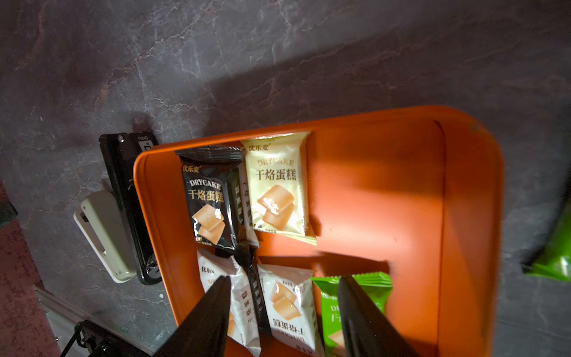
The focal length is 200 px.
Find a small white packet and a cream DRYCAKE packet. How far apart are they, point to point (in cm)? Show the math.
Small white packet: at (286, 283), depth ≈ 15.6 cm
Cream DRYCAKE packet: at (274, 155), depth ≈ 13.6 cm
Gap across the image ≈ 9.1 cm
Depth gap = 15.6 − 13.6 = 2.0 cm
Straight-line distance = √(gap across the image² + depth gap²) = √(9.1² + 2.0²) = 9.3 cm
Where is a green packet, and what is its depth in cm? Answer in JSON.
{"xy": [375, 283], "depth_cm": 13.8}
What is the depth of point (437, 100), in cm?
11.1
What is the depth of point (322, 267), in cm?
16.0
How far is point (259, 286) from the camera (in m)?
0.177
